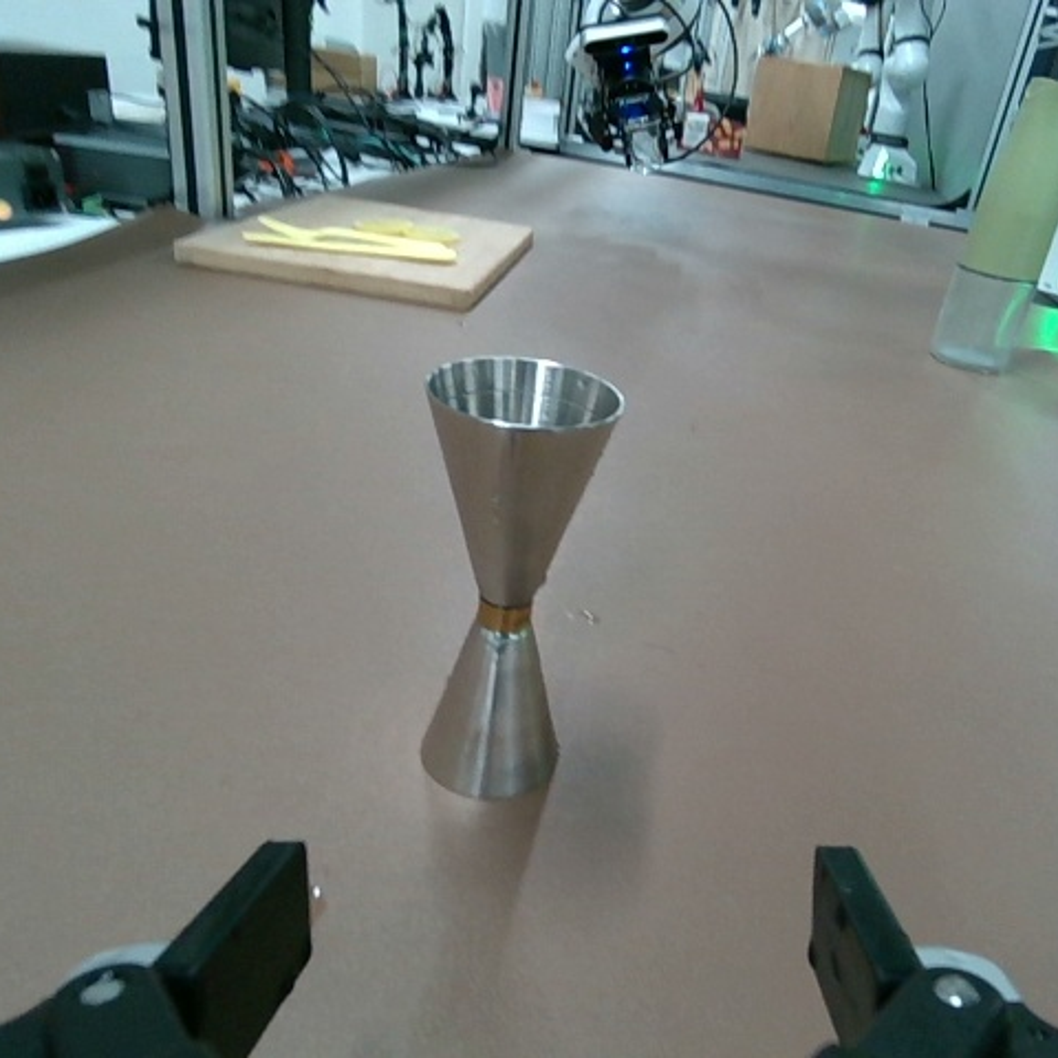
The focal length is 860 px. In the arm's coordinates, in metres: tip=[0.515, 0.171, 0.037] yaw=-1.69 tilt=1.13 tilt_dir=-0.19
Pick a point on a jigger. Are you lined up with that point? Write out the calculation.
Jigger: pixel (490, 748)
Spot straight below the gripper: (543, 1008)
Error right in the picture: about -0.020 m
Error up in the picture: about 0.066 m
Picture right, in the arm's axes = (cos(yaw), sin(yaw)) = (cos(-1.69), sin(-1.69)) = (-0.119, -0.993)
Picture up, in the arm's axes = (-sin(yaw), cos(yaw)) = (0.993, -0.119)
Move = error right * picture right + error up * picture up = -0.020 * (-0.119, -0.993) + 0.066 * (0.993, -0.119) = (0.068, 0.012) m
Target = tip + move = (0.515, 0.171) + (0.068, 0.012) = (0.583, 0.183) m
Distance to move = sqrt(0.068^2 + 0.012^2) = 0.069 m
Lined up (within 0.02 m)? 0.069 >= 0.02, so no
